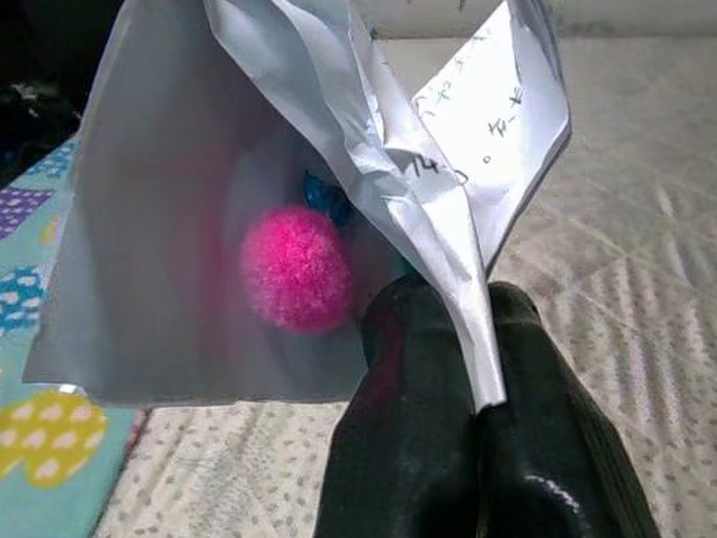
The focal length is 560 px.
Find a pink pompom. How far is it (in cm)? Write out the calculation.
Position in the image: (294, 267)
Edges: (280, 210), (310, 332)
Size in the image = √((310 − 280)² + (332 − 210)²) = 126 px
Actual size ≈ 2.4 cm
Depth = focal length × actual size / size in the image = 560 × 2.4 / 126 = 10.7 cm
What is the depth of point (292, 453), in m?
0.478
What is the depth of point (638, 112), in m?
0.912
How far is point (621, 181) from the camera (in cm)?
76.1
